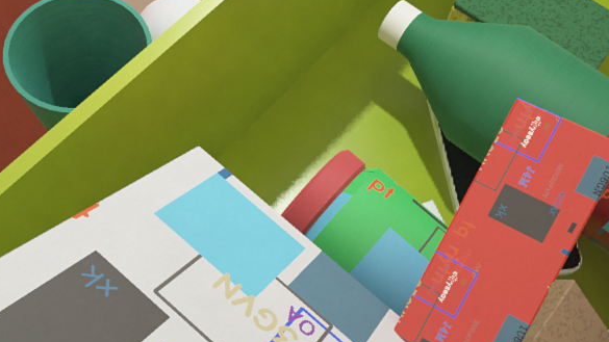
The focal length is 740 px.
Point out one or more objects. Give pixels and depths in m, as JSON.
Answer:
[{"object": "sponge", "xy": [539, 7], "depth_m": 0.568}, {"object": "bottle", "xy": [556, 81], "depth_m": 0.444}]

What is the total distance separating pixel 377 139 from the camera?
1.752 feet

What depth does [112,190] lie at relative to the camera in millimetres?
404

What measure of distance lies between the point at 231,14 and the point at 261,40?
0.191 ft

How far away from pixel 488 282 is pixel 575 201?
44mm

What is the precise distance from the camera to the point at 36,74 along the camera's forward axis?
45.9cm

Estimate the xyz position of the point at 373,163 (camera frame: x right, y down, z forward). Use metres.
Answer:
(0.048, -0.005, 0.525)

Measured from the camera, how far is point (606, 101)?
17.35 inches

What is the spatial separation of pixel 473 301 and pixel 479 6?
33.3 cm

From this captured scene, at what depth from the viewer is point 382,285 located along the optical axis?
34.1 centimetres

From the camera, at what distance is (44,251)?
0.765ft

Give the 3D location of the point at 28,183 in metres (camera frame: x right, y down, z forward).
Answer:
(-0.122, 0.005, 0.324)

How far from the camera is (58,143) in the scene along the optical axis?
324 mm

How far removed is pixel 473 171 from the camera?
0.52m
